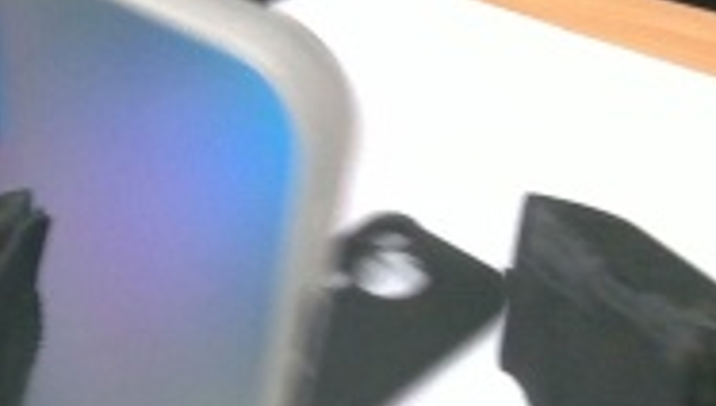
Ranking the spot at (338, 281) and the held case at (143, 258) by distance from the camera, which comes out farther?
the spot at (338, 281)
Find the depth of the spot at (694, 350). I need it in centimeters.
7.0 cm
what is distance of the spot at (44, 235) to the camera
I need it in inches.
4.3 in
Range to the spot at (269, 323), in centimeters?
9.8 cm
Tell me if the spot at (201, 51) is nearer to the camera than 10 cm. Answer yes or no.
yes
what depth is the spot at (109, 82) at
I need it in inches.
3.7 in
